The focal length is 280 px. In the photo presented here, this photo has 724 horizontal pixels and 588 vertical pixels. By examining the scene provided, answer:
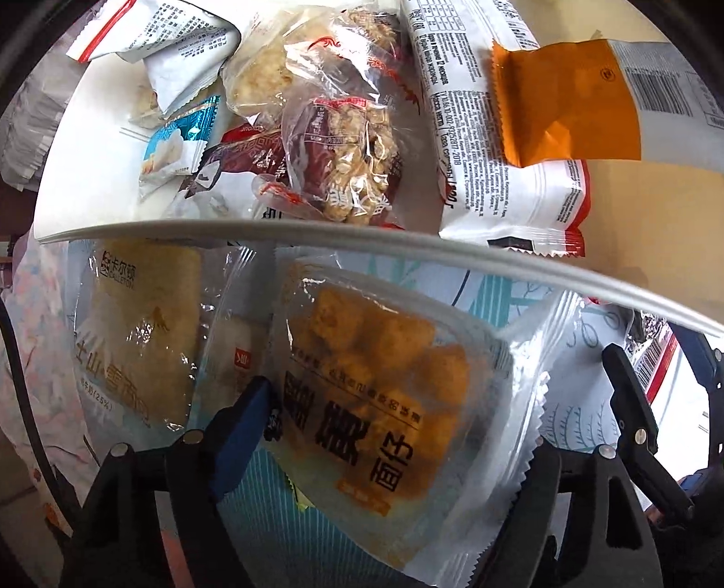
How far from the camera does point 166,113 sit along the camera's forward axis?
0.403 feet

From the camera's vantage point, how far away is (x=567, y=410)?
0.09 m

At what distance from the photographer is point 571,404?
0.09m

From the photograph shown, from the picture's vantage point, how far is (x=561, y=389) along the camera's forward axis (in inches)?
3.75

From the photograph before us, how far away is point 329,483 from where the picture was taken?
0.08 metres

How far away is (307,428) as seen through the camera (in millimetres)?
83

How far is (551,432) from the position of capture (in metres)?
0.10

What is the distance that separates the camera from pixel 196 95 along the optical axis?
121 millimetres
